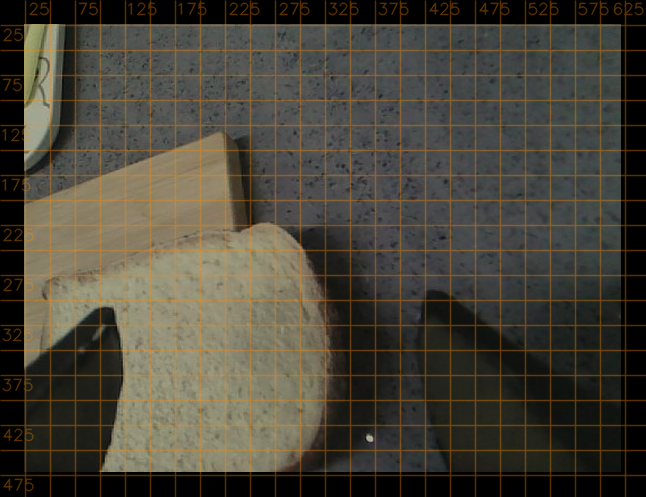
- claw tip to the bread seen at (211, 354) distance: 4 in
